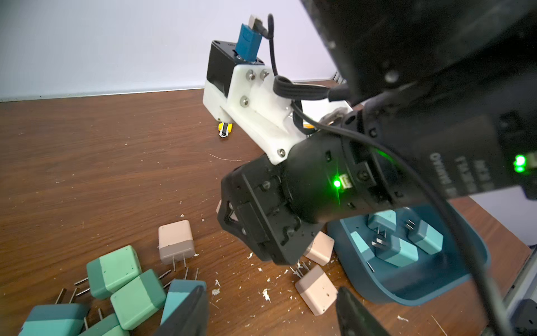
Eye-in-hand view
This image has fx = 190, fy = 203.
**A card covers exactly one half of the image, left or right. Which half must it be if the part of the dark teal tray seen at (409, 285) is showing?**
left

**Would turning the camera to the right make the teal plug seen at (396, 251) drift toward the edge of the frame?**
no

